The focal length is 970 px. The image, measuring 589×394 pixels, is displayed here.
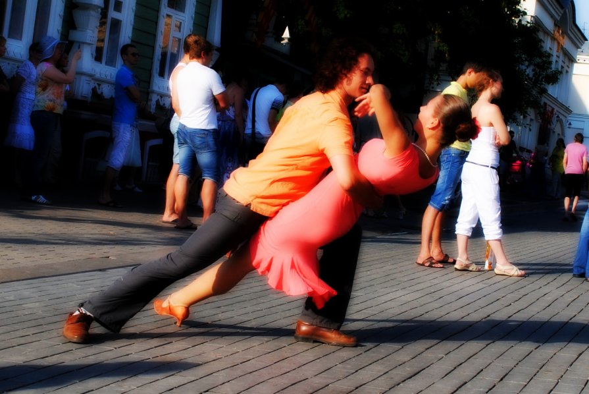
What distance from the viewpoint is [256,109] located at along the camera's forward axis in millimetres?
11875

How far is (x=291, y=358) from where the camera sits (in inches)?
196

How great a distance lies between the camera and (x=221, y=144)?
11.0m

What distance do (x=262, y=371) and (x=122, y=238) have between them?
15.8 ft

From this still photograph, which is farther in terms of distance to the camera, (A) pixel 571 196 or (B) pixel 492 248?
(A) pixel 571 196

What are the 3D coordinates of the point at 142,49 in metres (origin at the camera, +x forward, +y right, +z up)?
(17.83, -2.79, 2.71)

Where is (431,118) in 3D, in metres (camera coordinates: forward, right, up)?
(5.00, 0.71, 0.40)

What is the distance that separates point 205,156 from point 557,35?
4973cm

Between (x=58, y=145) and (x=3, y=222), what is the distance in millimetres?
4471

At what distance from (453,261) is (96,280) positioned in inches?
166

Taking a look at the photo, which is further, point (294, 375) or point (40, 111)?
point (40, 111)

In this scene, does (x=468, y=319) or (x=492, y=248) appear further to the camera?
(x=492, y=248)

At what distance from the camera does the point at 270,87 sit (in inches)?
467

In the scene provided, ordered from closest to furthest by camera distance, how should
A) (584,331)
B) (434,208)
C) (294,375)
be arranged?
(294,375) < (584,331) < (434,208)

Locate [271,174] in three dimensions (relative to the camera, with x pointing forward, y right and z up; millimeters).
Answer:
(4902, -116, 115)

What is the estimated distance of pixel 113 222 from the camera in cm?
1031

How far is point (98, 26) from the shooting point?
16.3 meters

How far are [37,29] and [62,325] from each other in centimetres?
1067

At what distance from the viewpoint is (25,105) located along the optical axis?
11594 millimetres

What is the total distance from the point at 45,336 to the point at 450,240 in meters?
8.21

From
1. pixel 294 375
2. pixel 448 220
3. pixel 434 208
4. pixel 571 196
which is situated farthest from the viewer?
pixel 571 196

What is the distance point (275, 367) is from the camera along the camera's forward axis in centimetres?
472

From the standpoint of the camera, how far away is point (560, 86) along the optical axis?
2479 inches
